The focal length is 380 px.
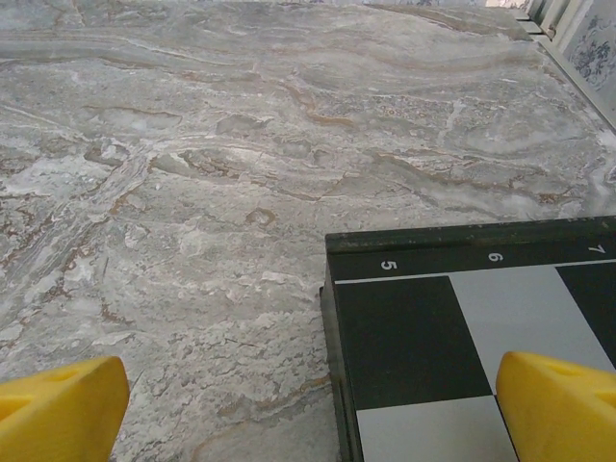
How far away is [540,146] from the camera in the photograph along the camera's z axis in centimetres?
23.7

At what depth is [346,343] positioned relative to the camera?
0.375ft

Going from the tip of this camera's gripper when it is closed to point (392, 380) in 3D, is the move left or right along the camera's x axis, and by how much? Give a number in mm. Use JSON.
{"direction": "right", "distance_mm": 23}

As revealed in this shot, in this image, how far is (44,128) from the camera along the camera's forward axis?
23.2 cm

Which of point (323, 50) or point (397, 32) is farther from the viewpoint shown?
point (397, 32)

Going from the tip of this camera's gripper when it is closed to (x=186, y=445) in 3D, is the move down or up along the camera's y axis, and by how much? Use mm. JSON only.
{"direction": "down", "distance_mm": 40}

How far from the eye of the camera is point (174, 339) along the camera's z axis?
0.505 feet

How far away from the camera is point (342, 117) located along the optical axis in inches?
9.77

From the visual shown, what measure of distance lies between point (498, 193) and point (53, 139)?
0.265 m

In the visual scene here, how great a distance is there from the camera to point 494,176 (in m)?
0.219

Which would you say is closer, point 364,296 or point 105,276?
point 364,296

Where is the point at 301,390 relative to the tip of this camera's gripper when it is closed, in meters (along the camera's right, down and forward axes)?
(-0.004, 0.025, 0.050)

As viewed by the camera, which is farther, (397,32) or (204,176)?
(397,32)

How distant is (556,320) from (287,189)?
137 millimetres

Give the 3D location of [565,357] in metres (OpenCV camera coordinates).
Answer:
(0.078, 0.038, 0.113)

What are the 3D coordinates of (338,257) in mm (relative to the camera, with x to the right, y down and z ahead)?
(10, 9, 133)

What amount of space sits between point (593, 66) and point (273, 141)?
0.349 metres

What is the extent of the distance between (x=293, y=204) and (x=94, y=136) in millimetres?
134

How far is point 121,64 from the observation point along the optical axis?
0.279m

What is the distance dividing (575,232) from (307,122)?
161 millimetres

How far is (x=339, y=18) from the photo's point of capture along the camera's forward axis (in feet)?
1.113

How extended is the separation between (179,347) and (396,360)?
0.089 meters

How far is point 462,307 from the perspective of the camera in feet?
0.400

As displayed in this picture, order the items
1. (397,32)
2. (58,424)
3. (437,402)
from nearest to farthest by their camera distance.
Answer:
(58,424)
(437,402)
(397,32)

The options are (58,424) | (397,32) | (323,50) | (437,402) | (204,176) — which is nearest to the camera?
(58,424)

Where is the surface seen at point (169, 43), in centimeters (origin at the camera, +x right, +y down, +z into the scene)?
(-11.2, -15.1, 30.0)

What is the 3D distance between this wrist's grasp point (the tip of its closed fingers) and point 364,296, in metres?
0.038
